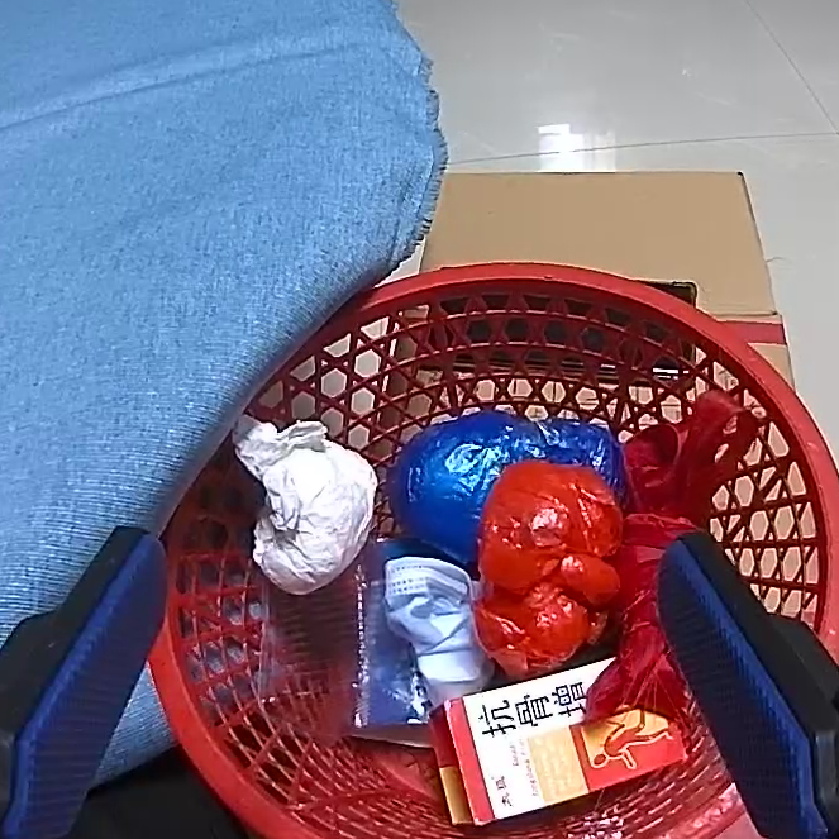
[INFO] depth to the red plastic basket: 24.3cm
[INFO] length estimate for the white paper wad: 6.2cm
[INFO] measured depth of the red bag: 25.0cm
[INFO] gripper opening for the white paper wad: 4.4cm
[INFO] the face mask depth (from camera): 27.4cm
